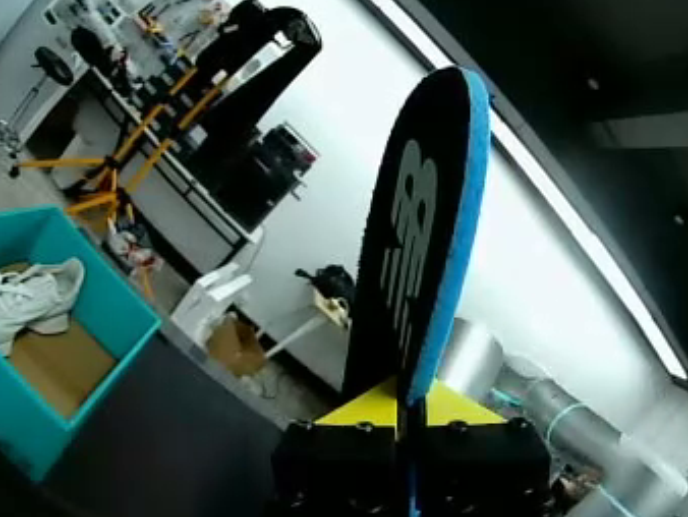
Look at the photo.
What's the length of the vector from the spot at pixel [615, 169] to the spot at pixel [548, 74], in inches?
38.1 in
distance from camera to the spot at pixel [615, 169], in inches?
114.1 in
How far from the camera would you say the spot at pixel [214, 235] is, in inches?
124.4 in
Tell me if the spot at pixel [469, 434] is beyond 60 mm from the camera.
yes
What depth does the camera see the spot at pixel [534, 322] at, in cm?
349.3 cm
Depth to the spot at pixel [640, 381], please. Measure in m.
3.788 m
